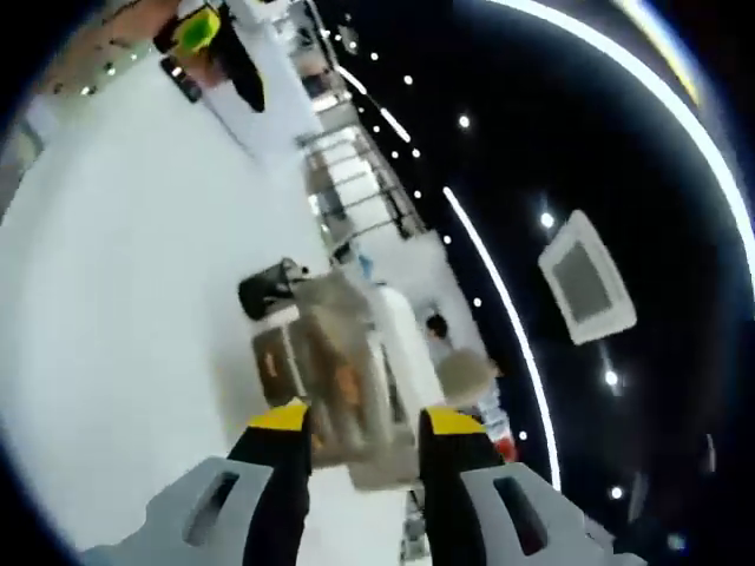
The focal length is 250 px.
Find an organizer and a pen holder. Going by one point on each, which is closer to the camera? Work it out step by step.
Organizer: at (336, 383), depth ≈ 21.3 cm
Pen holder: at (270, 287), depth ≈ 38.3 cm
Depths: 21.3 < 38.3
Closer to the camera: organizer
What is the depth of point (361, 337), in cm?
22.3
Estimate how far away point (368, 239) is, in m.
5.202
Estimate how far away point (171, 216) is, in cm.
25.3
